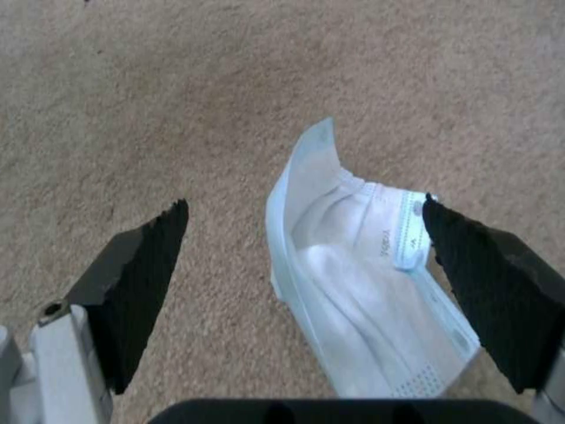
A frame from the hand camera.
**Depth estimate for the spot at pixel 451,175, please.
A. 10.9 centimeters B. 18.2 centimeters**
B

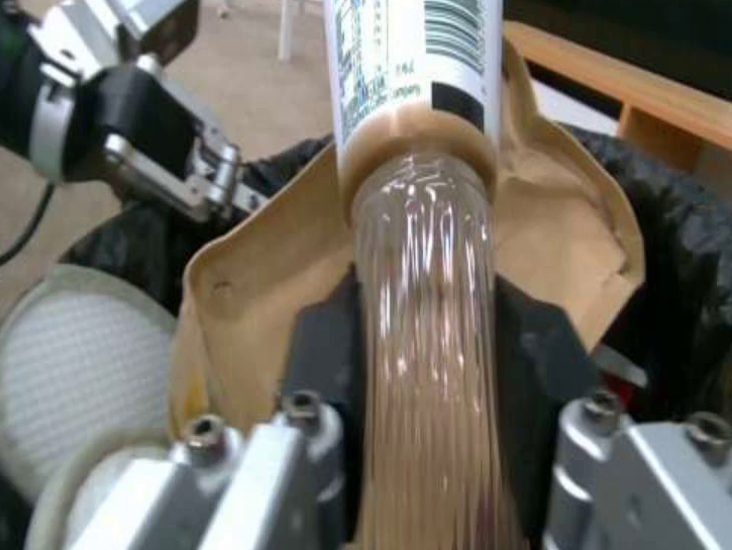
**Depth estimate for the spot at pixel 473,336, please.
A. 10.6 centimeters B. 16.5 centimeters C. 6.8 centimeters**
A

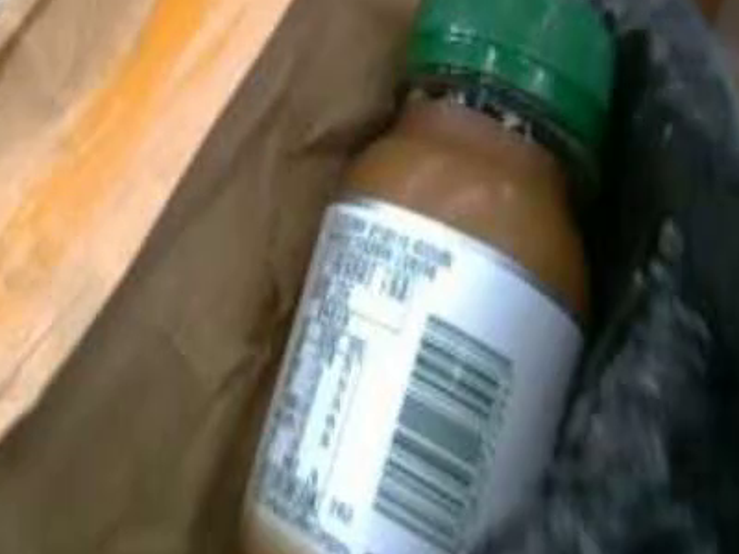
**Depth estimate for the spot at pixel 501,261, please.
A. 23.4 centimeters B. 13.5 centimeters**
B

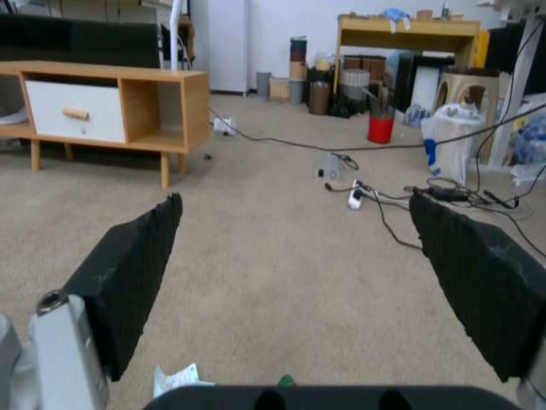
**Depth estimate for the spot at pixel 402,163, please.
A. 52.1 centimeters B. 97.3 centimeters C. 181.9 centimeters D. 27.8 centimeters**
C

